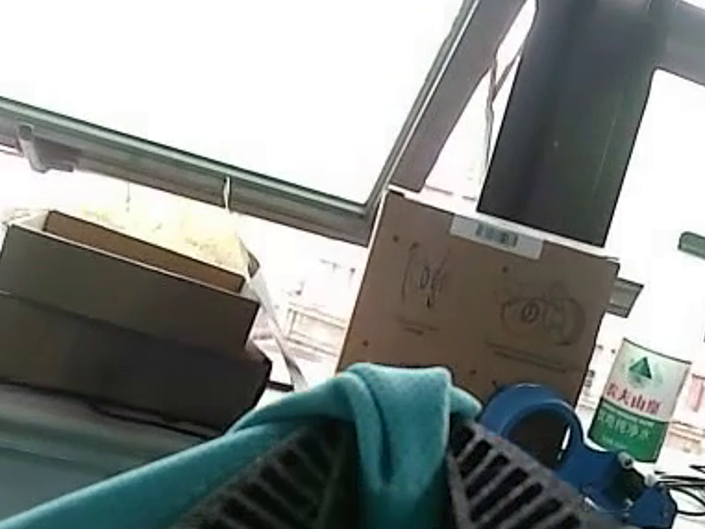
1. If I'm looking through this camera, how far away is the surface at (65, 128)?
83.0 cm
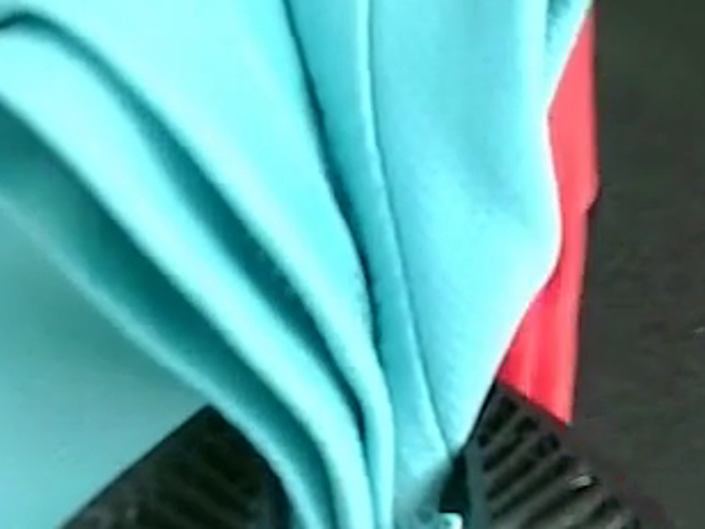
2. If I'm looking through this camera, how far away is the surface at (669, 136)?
20.0 cm
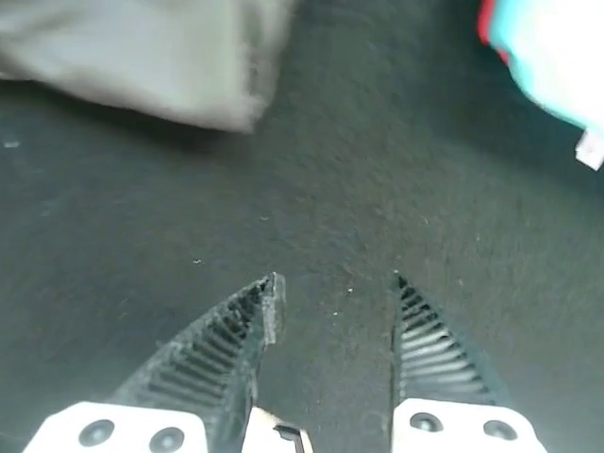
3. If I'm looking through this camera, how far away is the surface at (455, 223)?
22.8 cm
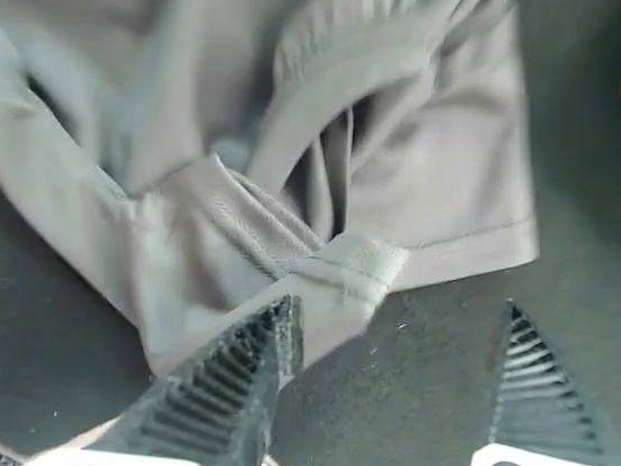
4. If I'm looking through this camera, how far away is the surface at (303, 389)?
22.8 cm
